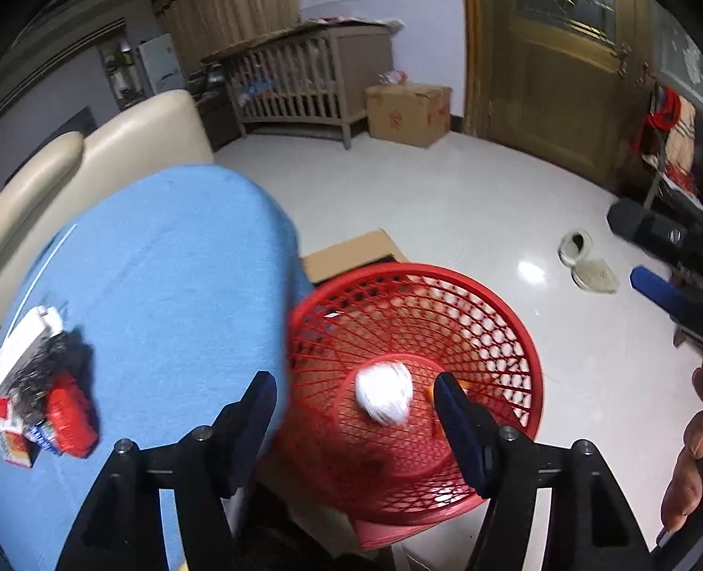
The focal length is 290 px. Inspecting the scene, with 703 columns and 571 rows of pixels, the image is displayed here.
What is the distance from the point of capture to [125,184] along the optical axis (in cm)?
57.9

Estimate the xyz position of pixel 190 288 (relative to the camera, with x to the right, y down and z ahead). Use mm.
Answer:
(-155, 1, 245)

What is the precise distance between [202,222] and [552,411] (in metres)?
0.95

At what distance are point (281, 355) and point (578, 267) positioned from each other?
1235 mm

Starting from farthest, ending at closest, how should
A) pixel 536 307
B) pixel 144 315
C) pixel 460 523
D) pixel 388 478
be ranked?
pixel 536 307 → pixel 460 523 → pixel 388 478 → pixel 144 315

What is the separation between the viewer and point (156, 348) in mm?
205

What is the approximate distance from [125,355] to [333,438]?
244 mm

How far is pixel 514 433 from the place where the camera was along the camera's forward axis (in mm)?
67

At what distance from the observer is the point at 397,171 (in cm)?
150.9

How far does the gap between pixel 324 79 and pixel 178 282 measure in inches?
69.06

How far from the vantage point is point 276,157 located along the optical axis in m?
1.84

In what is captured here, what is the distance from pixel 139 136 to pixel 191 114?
0.19 m

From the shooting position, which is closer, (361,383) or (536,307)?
(361,383)

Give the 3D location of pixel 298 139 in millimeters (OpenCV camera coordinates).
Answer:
(-411, -1144, 2012)

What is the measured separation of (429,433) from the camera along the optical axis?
0.965ft

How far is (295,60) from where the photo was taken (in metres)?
1.42

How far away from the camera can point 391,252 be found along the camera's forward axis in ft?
1.59

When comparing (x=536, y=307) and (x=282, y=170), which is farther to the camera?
(x=282, y=170)

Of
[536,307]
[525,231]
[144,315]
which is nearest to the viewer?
[144,315]

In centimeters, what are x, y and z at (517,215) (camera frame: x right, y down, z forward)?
(79.5, -34.6, 118.7)

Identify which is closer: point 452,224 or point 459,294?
point 459,294

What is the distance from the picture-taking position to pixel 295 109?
1763 millimetres

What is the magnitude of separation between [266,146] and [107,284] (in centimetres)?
209.9
